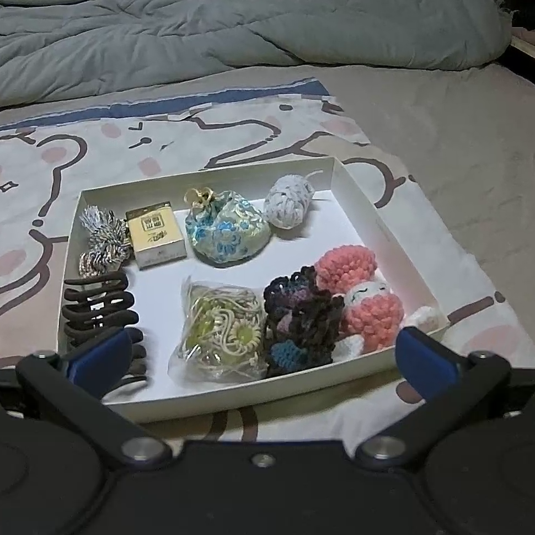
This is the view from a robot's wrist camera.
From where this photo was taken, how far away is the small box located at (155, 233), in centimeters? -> Estimated at 42.2 cm.
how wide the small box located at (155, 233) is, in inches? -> I'd estimate 2.1 in.
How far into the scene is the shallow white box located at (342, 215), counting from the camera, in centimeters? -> It's roughly 49.4 cm from the lens.
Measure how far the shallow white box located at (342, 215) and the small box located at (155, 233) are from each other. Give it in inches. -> ~8.7 in
